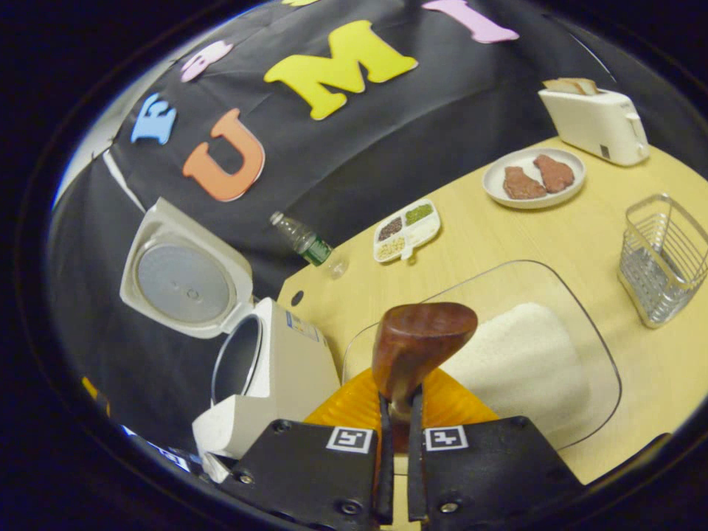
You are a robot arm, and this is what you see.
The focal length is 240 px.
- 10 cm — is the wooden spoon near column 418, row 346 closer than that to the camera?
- yes
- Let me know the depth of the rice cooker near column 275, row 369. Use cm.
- 23 cm
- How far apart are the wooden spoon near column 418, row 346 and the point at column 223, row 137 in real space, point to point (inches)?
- 34 in
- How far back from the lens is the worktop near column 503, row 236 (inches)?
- 12 in
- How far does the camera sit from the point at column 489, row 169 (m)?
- 0.40 m
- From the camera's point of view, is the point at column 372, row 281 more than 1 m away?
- no
